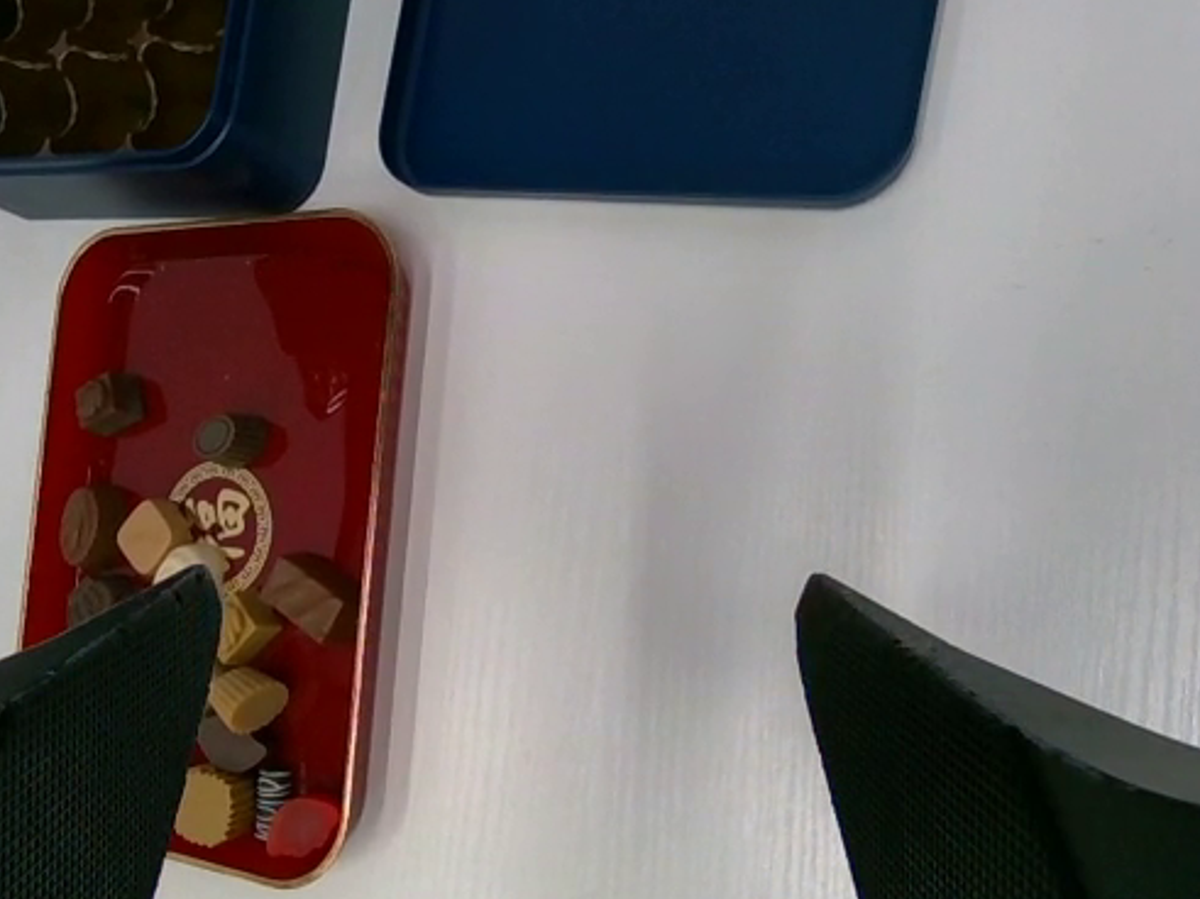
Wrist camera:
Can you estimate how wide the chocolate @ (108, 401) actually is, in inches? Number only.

1.0

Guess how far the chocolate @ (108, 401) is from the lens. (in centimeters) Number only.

38.4

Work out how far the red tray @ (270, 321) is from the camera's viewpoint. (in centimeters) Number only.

37.2

